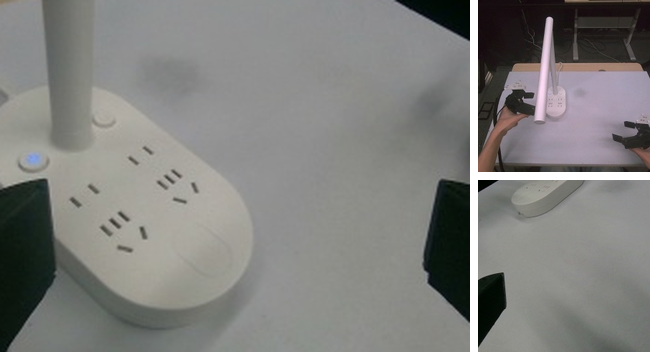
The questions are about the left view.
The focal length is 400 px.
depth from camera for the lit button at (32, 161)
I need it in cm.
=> 21.4 centimeters
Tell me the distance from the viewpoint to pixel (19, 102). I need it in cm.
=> 23.9 centimeters
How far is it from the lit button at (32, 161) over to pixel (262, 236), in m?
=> 0.151 meters
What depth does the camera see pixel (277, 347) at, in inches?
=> 9.0 inches
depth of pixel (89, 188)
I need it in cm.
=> 21.7 centimeters
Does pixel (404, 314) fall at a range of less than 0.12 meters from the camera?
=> Nope
